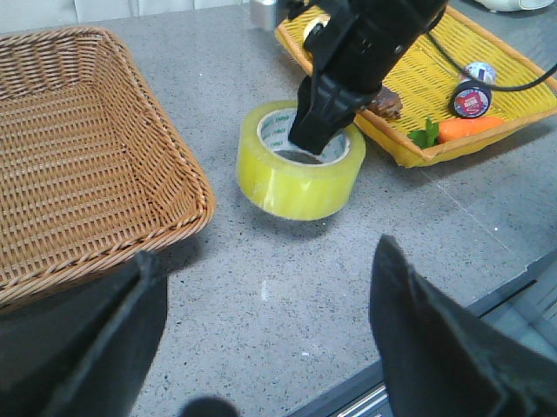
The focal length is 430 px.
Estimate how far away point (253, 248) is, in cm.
39.7
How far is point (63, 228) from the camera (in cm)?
37.2
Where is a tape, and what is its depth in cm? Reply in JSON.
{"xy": [294, 184], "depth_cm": 33.7}
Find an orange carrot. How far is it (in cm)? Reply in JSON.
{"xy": [453, 129], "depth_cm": 48.6}
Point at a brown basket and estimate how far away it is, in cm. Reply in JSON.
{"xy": [103, 184], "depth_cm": 41.1}
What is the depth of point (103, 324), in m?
0.079
